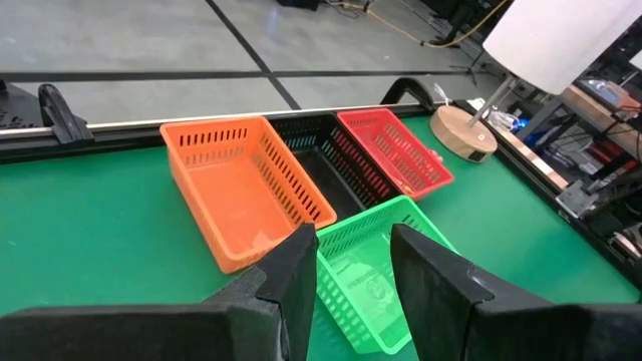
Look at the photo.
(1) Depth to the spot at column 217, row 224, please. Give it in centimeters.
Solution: 31.6 centimeters
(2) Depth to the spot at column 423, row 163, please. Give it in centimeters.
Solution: 47.8 centimeters
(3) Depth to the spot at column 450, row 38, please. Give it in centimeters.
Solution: 381.7 centimeters
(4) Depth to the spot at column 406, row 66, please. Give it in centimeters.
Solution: 296.7 centimeters
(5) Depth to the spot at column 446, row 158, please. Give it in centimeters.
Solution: 59.3 centimeters
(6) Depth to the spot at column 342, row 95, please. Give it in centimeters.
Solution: 215.9 centimeters
